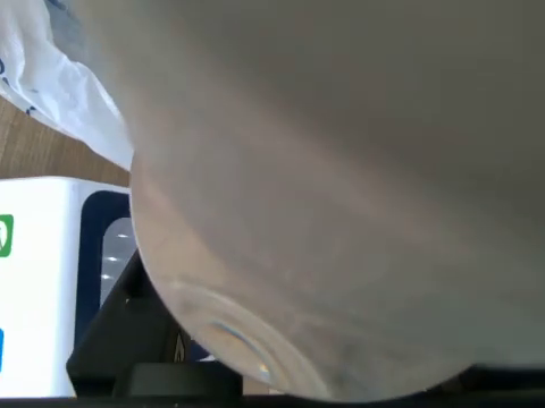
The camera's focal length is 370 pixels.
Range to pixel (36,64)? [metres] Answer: 0.150 metres
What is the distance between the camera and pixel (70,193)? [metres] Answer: 0.141 metres
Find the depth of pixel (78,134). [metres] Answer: 0.167 metres
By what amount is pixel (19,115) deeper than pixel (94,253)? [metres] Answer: 0.040 metres
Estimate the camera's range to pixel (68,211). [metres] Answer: 0.140 metres
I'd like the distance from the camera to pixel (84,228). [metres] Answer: 0.144 metres
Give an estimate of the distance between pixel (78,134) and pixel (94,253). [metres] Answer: 0.059 metres
